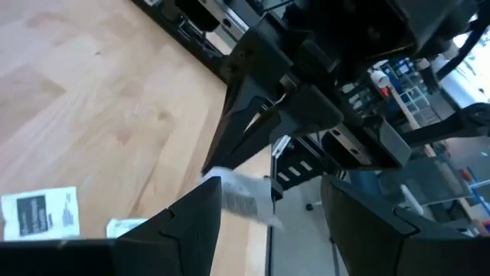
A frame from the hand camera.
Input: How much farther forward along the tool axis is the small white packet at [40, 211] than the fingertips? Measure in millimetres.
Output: around 93 mm
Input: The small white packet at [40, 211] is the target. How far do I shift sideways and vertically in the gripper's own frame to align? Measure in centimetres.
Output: left 20.2 cm / down 8.4 cm
